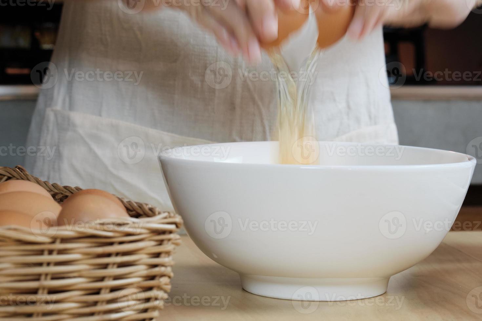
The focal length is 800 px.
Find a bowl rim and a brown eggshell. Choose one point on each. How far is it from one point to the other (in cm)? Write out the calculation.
Bowl rim: pixel (321, 167), depth: about 53.4 cm
Brown eggshell: pixel (89, 209), depth: about 51.5 cm
Difference in the image plane: about 15.4 cm
Depth difference = 53.4 - 51.5 = 1.9 cm
Total distance = sqrt(difference in the image plane^2 + depth difference^2) = sqrt(15.4^2 + 1.9^2) = 15.5 cm
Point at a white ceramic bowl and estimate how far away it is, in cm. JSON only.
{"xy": [316, 214], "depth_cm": 54.2}
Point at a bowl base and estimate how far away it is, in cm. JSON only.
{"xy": [314, 288], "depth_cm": 57.9}
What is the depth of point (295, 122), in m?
0.721
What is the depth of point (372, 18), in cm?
65.4
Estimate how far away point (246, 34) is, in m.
0.659
